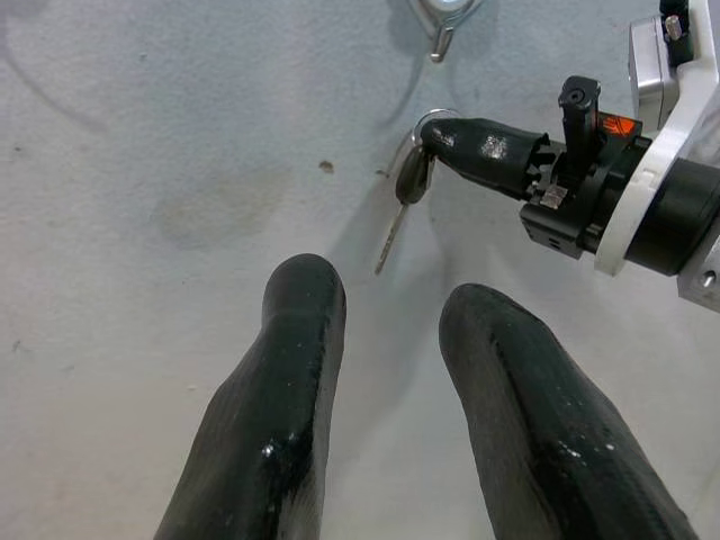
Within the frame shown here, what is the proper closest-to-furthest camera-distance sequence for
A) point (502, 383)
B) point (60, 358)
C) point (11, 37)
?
point (502, 383) < point (11, 37) < point (60, 358)

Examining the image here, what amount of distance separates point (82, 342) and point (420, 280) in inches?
8.59

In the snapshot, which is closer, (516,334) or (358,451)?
(516,334)

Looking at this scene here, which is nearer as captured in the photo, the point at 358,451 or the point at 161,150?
the point at 161,150

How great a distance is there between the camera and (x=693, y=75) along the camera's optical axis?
0.565 feet

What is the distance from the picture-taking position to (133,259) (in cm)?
26.5

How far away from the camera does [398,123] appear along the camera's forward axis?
25.9cm

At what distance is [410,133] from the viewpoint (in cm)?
26.3

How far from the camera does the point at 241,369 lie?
0.07 m

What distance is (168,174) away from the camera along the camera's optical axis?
0.25m

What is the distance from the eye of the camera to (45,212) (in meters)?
0.24

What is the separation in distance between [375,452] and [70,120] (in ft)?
1.02

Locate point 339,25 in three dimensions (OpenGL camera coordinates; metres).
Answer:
(-0.013, 0.127, -0.232)

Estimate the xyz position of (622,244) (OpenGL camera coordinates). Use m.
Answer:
(0.107, 0.011, -0.187)

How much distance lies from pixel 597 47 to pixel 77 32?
27.6 cm

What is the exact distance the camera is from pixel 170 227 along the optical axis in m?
0.26

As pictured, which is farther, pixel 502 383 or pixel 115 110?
pixel 115 110

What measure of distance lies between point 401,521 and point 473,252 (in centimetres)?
27.5

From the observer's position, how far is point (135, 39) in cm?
21.7

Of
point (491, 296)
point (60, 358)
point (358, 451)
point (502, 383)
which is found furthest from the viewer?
point (358, 451)

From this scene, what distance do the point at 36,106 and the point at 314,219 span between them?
0.15m

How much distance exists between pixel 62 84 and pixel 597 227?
258mm

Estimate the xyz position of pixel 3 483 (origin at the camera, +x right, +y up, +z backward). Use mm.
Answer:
(-249, -145, -315)
